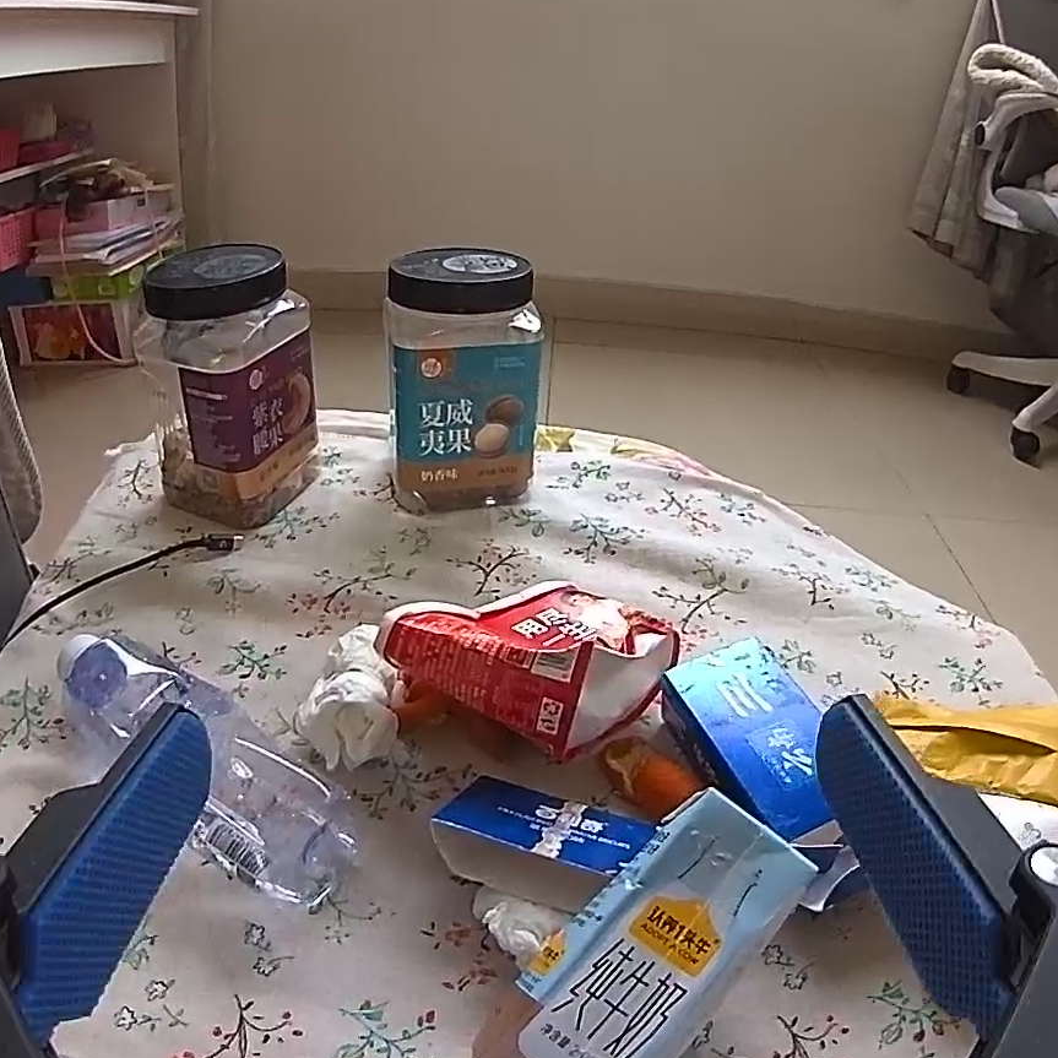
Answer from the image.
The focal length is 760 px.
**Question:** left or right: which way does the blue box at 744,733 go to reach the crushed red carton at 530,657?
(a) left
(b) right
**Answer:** a

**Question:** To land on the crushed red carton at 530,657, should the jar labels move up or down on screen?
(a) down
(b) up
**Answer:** a

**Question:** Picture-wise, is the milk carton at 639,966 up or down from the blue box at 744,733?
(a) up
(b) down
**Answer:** b

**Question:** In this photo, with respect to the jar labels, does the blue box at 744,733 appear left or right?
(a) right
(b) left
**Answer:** a

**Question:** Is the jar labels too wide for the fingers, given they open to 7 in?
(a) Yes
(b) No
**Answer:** b

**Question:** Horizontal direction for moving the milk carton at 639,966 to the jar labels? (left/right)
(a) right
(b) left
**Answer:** b

